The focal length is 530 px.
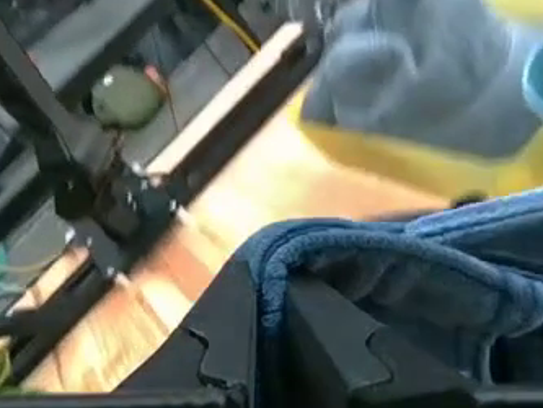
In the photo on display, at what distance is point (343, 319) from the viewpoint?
0.257 feet

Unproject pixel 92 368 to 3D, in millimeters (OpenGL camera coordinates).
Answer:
(-193, -175, -552)

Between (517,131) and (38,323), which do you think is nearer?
(517,131)

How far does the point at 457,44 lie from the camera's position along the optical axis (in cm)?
39.5

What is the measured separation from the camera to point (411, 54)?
16.07 inches

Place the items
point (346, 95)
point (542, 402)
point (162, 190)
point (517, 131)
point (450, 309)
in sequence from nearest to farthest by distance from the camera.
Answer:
point (542, 402) → point (450, 309) → point (517, 131) → point (346, 95) → point (162, 190)

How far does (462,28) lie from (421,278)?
336 mm

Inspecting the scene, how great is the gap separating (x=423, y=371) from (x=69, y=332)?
636mm

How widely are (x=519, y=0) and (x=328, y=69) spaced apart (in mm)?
169

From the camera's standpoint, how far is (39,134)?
0.548 meters

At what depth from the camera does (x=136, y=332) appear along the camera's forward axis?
21.76 inches

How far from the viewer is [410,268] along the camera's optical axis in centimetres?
10.8

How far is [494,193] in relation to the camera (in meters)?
0.367

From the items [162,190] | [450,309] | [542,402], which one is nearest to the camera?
[542,402]

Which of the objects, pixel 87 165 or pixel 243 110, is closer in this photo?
pixel 87 165

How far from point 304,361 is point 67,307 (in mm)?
615

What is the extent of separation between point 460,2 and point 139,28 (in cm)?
78.6

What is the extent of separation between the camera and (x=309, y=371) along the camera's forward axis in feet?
0.246

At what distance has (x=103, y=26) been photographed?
1.118 metres

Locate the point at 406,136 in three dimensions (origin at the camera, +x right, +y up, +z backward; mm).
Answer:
(102, 52, -416)

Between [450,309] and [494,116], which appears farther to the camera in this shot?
[494,116]

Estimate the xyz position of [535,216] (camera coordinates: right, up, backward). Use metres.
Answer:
(0.056, -0.003, -0.120)
